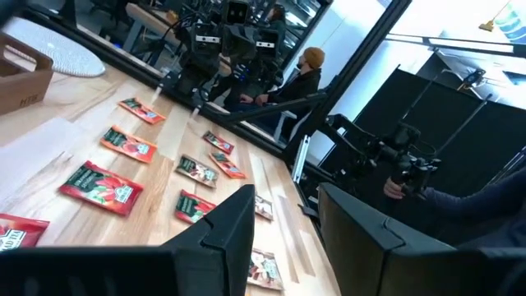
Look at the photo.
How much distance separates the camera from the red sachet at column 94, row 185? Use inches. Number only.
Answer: 12.1
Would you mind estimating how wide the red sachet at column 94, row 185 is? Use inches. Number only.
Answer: 2.9
